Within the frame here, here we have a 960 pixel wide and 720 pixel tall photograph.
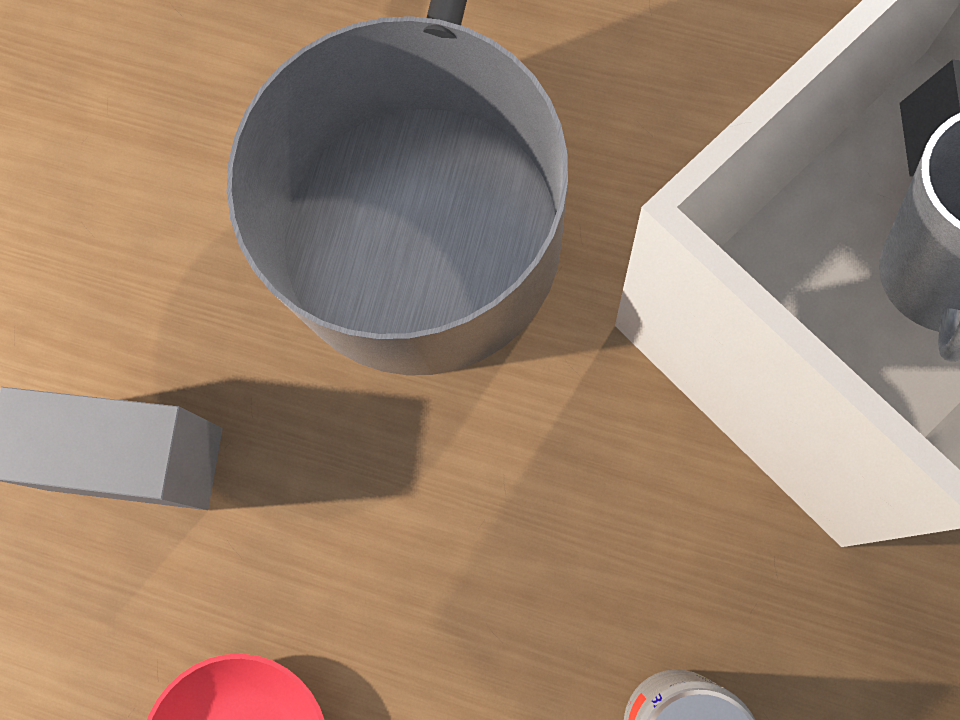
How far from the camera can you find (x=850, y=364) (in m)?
0.675

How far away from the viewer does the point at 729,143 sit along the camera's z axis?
1.589 feet

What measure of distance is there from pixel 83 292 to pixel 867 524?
20.89 inches

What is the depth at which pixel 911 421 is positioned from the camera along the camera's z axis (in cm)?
66.5

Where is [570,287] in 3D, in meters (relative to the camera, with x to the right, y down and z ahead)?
(0.061, -0.049, 0.703)

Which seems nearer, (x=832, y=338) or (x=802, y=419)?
(x=802, y=419)

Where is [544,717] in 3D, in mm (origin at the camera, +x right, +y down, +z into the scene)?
(40, 221, 644)

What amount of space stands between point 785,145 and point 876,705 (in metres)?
0.340

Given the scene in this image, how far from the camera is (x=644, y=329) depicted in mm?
640

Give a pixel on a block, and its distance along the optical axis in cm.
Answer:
(107, 448), 61.4 cm

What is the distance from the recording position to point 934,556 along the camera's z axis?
2.128 ft

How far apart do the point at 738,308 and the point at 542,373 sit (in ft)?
0.750

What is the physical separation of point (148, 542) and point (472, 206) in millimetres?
311

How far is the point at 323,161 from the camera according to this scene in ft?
2.397

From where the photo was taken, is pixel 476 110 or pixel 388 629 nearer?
pixel 388 629

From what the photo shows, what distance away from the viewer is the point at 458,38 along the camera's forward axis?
633mm

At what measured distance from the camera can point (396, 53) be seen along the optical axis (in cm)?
66.2

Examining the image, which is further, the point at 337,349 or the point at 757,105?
the point at 337,349
